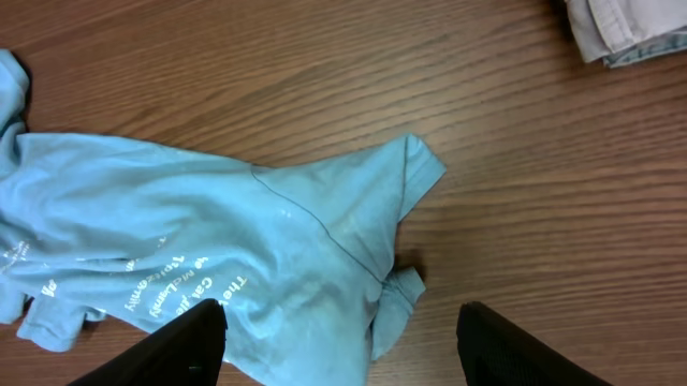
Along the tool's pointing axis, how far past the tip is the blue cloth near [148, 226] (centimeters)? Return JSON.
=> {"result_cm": 17.6}
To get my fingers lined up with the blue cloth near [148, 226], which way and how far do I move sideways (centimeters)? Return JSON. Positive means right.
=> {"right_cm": -16.0}
